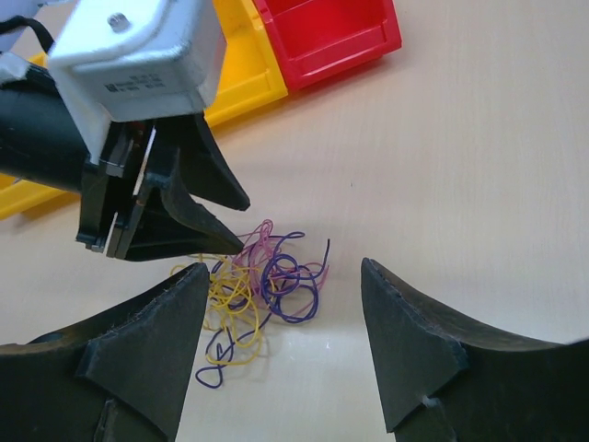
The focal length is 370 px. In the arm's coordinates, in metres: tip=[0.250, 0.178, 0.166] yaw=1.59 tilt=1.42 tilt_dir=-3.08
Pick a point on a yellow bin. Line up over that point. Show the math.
Yellow bin: pixel (252, 83)
Where the gripper would land: (344, 345)
Gap right in the image ≈ -0.061 m
Gap up in the image ≈ 0.245 m
Image right, in the arm's axes = (cos(yaw), sin(yaw)) = (cos(1.59), sin(1.59)) = (-0.019, 1.000)
Image up, in the arm's axes = (-sin(yaw), cos(yaw)) = (-1.000, -0.019)
Move = gap right × image right + gap up × image up = -0.061 × (-0.019, 1.000) + 0.245 × (-1.000, -0.019) = (-0.244, -0.066) m
New position = tip + move = (0.250, 0.178) + (-0.244, -0.066) = (0.006, 0.112) m
Distance to move = √((-0.244)² + (-0.066)²) = 0.253 m
Lined up to begin with (within 0.02 m)? 0.253 ≥ 0.02, so no
